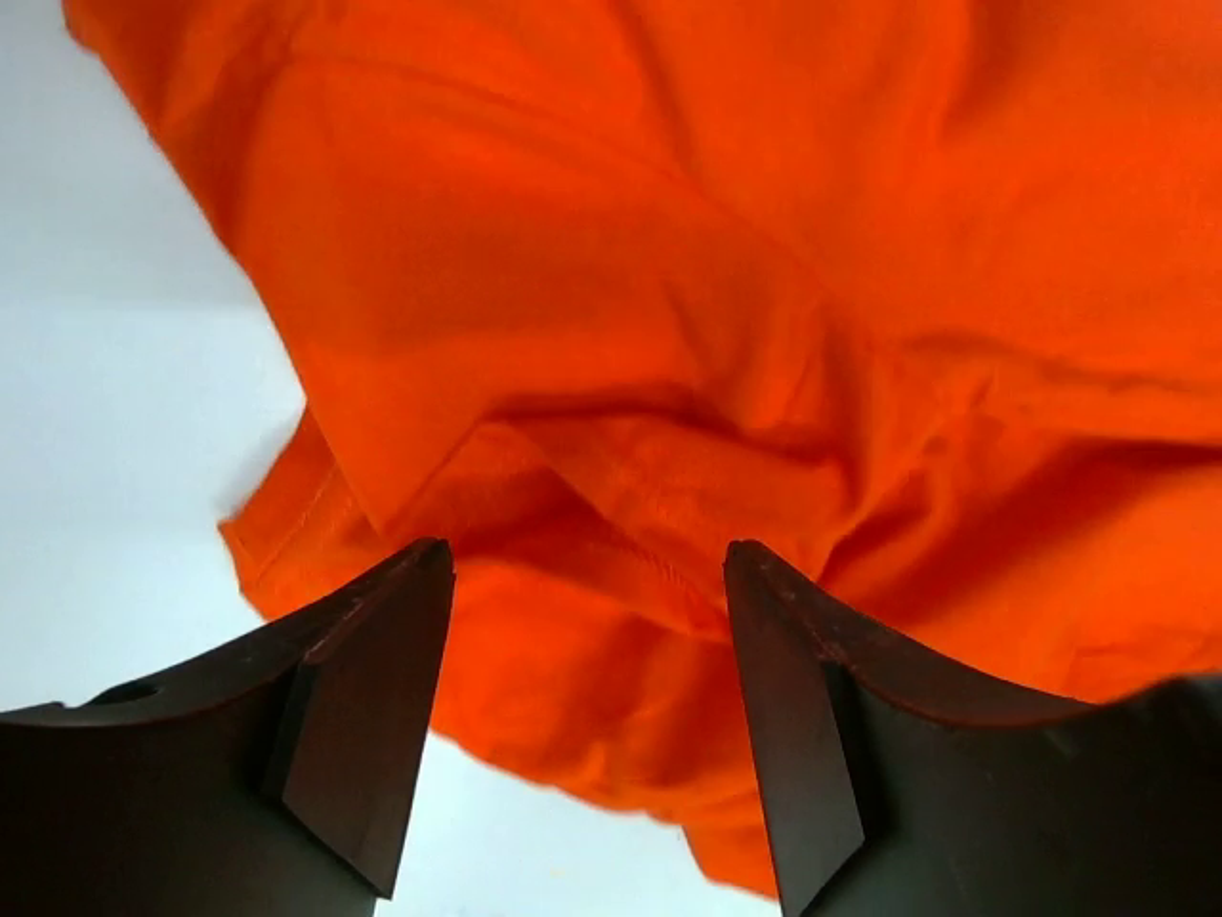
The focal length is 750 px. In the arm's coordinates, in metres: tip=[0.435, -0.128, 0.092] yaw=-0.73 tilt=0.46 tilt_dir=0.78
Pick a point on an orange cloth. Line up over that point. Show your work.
Orange cloth: pixel (638, 285)
Going straight down, the gripper lands at: (588, 439)
Gap right in the image ≈ 0.014 m
Gap up in the image ≈ 0.040 m
Image right, in the arm's axes = (cos(yaw), sin(yaw)) = (cos(-0.73), sin(-0.73)) = (0.745, -0.667)
Image up, in the arm's axes = (-sin(yaw), cos(yaw)) = (0.667, 0.745)
Move = gap right · image right + gap up · image up = 0.014 · (0.745, -0.667) + 0.040 · (0.667, 0.745) = (0.037, 0.020) m
Target = tip + move = (0.435, -0.128) + (0.037, 0.020) = (0.472, -0.108) m
Length of the move = √(0.037² + 0.020²) = 0.042 m
Already lined up (within 0.02 m)? 0.042 ≥ 0.02, so no
